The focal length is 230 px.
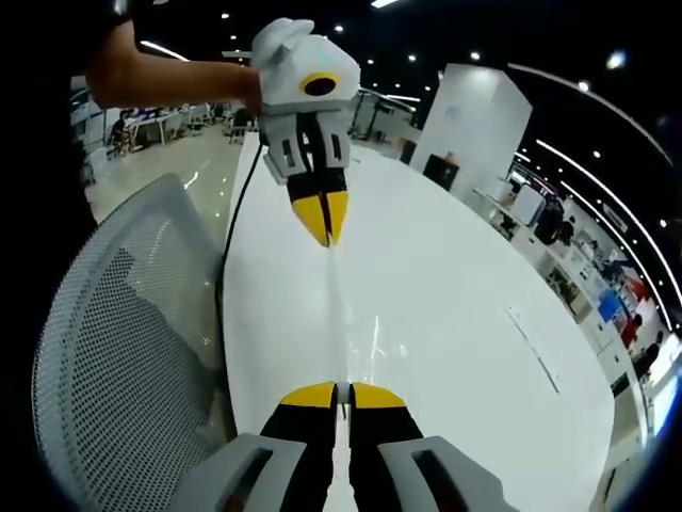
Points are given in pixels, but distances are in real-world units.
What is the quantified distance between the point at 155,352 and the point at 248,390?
0.104 m

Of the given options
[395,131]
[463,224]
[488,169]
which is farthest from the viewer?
[395,131]

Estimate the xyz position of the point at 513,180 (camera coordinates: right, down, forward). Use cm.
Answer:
(358.0, -194.6, 339.0)

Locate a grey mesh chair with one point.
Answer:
(117, 352)

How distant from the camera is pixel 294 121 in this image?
158mm

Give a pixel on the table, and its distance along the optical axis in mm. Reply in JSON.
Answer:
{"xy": [480, 289], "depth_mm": 480}

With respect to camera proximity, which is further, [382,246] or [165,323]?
[382,246]

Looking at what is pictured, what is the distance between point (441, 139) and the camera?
2071 millimetres

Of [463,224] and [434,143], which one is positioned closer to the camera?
[463,224]

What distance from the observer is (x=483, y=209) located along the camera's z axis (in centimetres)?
215.1

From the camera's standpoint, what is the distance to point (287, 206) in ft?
1.668

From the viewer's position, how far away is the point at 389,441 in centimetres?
5.8

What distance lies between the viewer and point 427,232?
24.76 inches

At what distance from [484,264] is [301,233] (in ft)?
1.814

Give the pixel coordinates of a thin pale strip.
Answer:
(533, 352)

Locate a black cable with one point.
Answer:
(226,253)

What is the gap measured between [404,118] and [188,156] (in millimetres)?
4544

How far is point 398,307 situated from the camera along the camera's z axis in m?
0.354

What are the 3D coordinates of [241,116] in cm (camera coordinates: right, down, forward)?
(-216.0, -340.7, 365.5)

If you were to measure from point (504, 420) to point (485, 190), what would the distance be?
2.576 metres

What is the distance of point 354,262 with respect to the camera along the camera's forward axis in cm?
41.2
